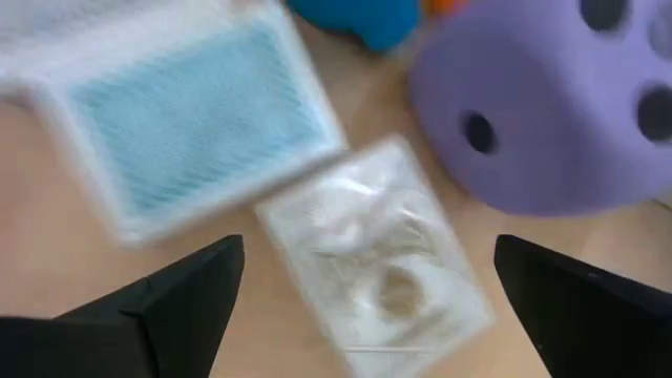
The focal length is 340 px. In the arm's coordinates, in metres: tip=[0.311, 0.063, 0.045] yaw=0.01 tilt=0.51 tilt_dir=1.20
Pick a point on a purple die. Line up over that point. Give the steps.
Purple die: pixel (542, 74)
Going straight down, the gripper lands at: (339, 242)
Offset right in the image: about 0.043 m
Offset up in the image: about 0.051 m
Image right, in the arm's axes = (cos(yaw), sin(yaw)) = (cos(0.01), sin(0.01)) = (1.000, 0.010)
Image up, in the arm's axes = (-sin(yaw), cos(yaw)) = (-0.010, 1.000)
Move = offset right * image right + offset up * image up = 0.043 * (1.000, 0.010) + 0.051 * (-0.010, 1.000) = (0.042, 0.051) m
Target = tip + move = (0.311, 0.063) + (0.042, 0.051) = (0.353, 0.114) m
Length of the move = sqrt(0.042^2 + 0.051^2) = 0.066 m
Lined up already (within 0.02 m)? 0.066 >= 0.02, so no
